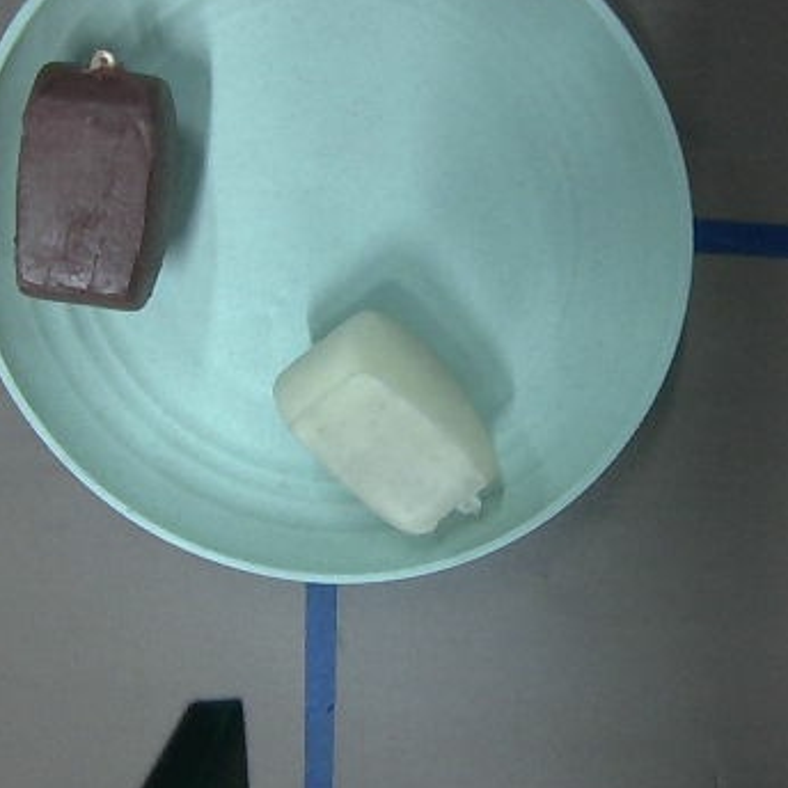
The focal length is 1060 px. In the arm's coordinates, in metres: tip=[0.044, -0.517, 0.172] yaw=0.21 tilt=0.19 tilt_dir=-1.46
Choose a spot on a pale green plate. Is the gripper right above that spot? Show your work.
Pale green plate: at (424, 129)
Where the gripper would land: (531, 372)
Offset right in the image ≈ -0.031 m
Offset up in the image ≈ 0.072 m
Image right, in the arm's axes = (cos(yaw), sin(yaw)) = (cos(0.21), sin(0.21)) = (0.978, 0.208)
Image up, in the arm's axes = (-sin(yaw), cos(yaw)) = (-0.208, 0.978)
Move = offset right × image right + offset up × image up = -0.031 × (0.978, 0.208) + 0.072 × (-0.208, 0.978) = (-0.045, 0.064) m
Target = tip + move = (0.044, -0.517) + (-0.045, 0.064) = (-0.001, -0.453) m
Length of the move = √((-0.045)² + 0.064²) = 0.078 m
Lined up (within 0.02 m)? 0.078 ≥ 0.02, so no
